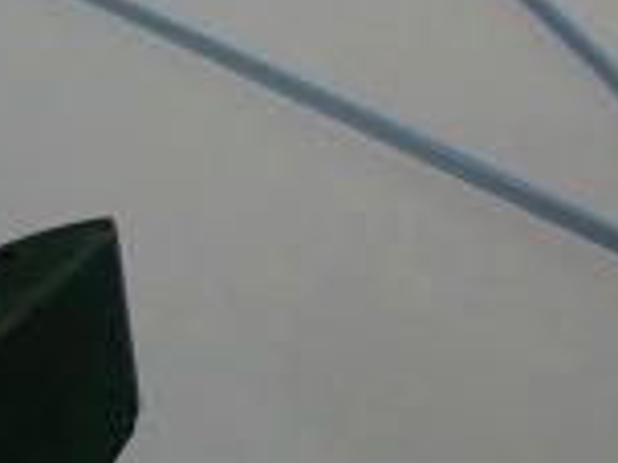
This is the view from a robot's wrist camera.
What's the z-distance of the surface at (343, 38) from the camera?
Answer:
30.0 cm
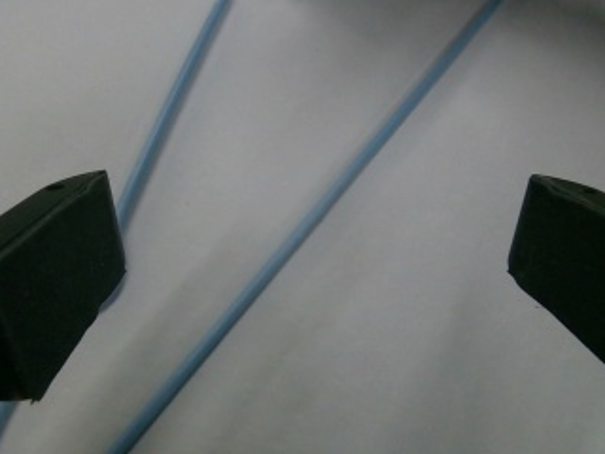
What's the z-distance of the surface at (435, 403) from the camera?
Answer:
13.5 cm
